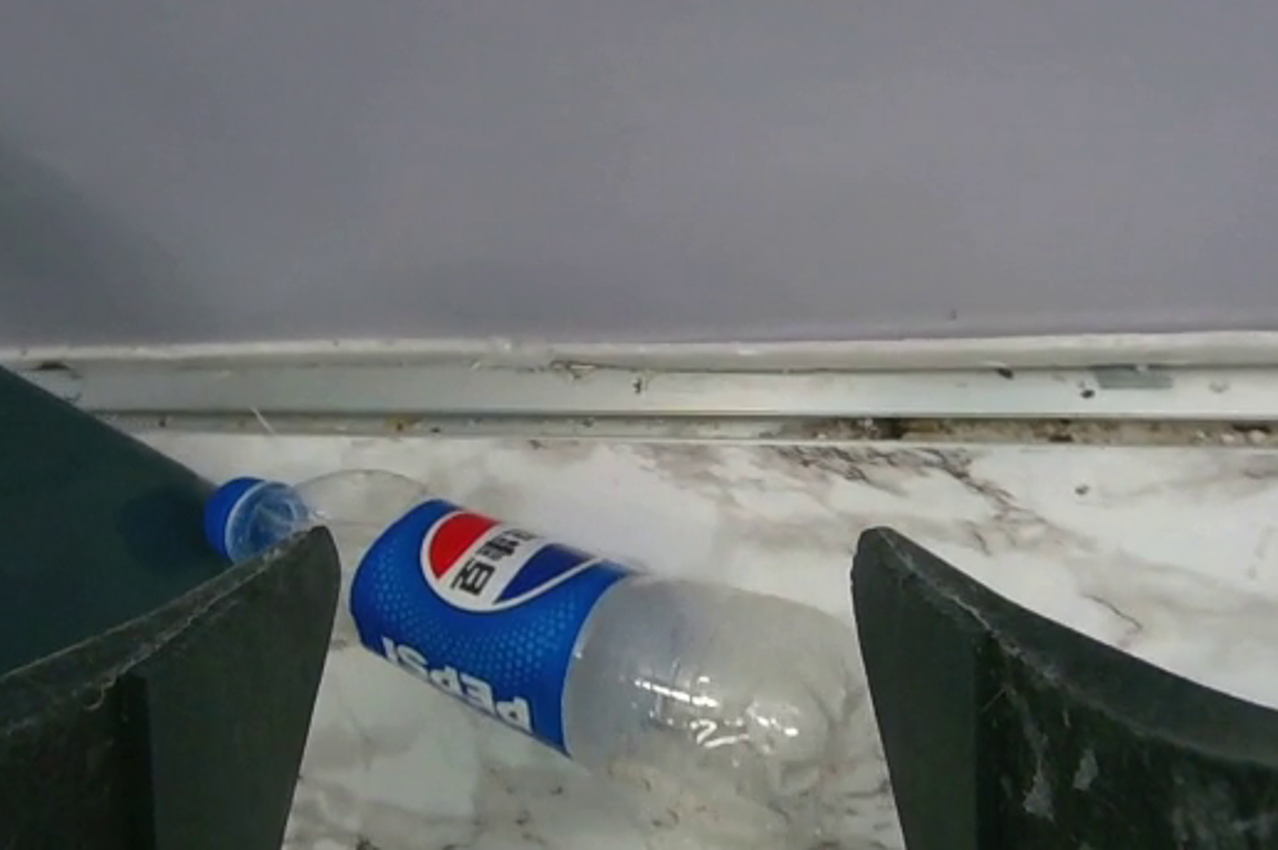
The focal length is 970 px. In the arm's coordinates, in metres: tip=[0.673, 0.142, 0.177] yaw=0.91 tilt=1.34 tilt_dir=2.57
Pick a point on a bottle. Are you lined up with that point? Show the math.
Bottle: pixel (710, 698)
Where the gripper would land if it went straight down: (763, 685)
Gap right in the image ≈ -0.014 m
Gap up in the image ≈ -0.002 m
Image right, in the arm's axes = (cos(yaw), sin(yaw)) = (cos(0.91), sin(0.91)) = (0.614, 0.790)
Image up, in the arm's axes = (-sin(yaw), cos(yaw)) = (-0.790, 0.614)
Move = gap right · image right + gap up · image up = -0.014 · (0.614, 0.790) + (-0.002) · (-0.790, 0.614) = (-0.007, -0.012) m
New position = tip + move = (0.673, 0.142) + (-0.007, -0.012) = (0.666, 0.130) m
Length of the move = √((-0.007)² + (-0.012)²) = 0.014 m
Lined up (within 0.02 m)? 0.014 < 0.02, so yes
